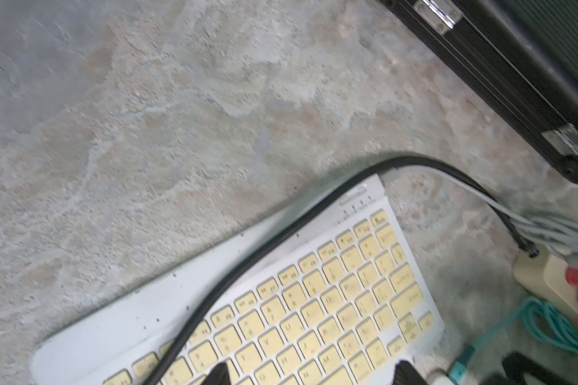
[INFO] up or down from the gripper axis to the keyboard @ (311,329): down
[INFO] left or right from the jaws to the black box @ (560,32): right
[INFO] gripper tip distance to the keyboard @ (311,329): 12.2 centimetres
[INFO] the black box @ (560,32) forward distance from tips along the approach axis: 19.6 centimetres
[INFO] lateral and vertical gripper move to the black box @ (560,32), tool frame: right by 19.6 centimetres, then up by 10.5 centimetres
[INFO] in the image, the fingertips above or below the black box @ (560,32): below
